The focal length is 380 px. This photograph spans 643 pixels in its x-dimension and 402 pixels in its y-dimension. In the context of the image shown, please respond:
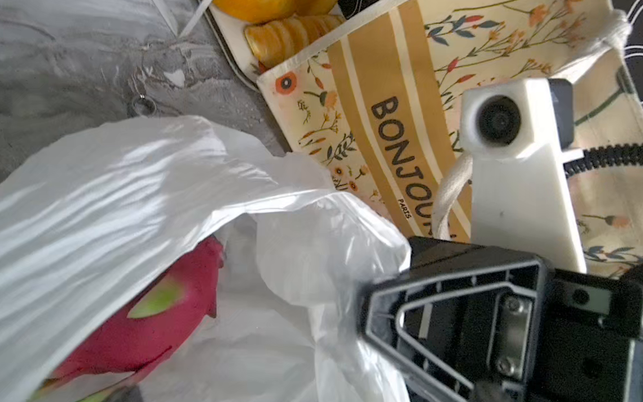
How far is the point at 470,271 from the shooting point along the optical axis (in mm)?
141

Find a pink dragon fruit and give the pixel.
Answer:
(159, 322)

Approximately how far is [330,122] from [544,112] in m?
0.26

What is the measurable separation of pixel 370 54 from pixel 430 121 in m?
0.08

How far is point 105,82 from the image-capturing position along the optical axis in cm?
32.1

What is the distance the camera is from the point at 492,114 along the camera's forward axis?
0.17 metres

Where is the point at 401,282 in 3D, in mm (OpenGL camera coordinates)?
(27, -25, -130)

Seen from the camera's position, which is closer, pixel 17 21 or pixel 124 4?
pixel 17 21

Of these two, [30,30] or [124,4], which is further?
[124,4]

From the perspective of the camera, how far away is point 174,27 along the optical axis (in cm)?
38.3

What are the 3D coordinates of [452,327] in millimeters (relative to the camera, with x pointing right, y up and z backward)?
(55, -50, -163)

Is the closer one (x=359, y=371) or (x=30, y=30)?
(x=359, y=371)

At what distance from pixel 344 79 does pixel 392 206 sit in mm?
131

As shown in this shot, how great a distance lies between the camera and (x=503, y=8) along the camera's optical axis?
0.29 meters

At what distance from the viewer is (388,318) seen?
127mm

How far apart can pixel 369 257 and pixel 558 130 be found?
0.11 metres

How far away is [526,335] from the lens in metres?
0.15

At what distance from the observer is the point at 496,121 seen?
0.571ft
